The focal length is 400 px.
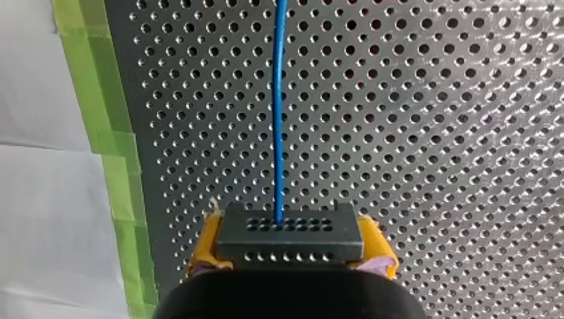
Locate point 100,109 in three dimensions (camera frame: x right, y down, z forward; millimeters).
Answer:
(-182, -61, 399)

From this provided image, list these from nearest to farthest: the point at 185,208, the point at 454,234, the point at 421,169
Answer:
the point at 421,169, the point at 454,234, the point at 185,208

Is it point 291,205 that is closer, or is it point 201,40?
point 201,40

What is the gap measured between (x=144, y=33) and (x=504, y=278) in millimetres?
434

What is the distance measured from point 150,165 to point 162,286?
6.60 inches

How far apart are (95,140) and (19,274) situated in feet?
0.906

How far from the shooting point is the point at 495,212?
39.2cm

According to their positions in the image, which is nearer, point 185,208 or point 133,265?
point 185,208

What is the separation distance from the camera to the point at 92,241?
1.587 feet

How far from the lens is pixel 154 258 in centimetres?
47.8

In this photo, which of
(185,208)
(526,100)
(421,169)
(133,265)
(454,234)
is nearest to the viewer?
(526,100)

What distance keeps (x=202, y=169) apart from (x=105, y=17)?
0.164 meters

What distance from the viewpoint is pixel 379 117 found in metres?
0.365

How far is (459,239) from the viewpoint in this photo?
0.411 meters

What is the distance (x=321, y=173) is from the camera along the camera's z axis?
1.307 ft

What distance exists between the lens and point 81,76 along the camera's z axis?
1.266 feet

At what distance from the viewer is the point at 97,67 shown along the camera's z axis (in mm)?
379

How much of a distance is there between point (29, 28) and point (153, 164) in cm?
16.7

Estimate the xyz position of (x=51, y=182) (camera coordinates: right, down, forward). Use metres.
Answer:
(-0.262, 0.014, 0.453)

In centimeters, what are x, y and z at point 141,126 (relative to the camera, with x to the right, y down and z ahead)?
(-14.2, -4.4, 40.2)

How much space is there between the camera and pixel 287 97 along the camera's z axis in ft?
1.208

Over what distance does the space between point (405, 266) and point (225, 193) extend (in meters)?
0.209

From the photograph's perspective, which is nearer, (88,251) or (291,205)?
(291,205)
